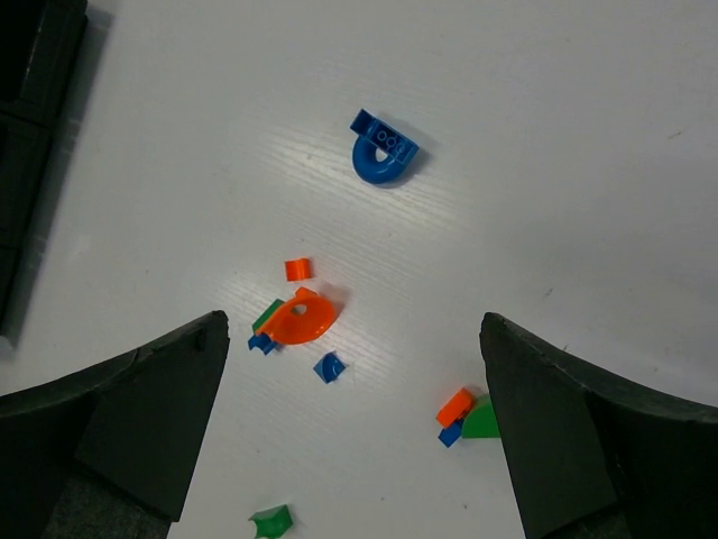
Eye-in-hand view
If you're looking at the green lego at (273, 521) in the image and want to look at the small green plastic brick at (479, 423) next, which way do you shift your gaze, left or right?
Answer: right
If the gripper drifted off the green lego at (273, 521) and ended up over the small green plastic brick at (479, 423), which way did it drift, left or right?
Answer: right
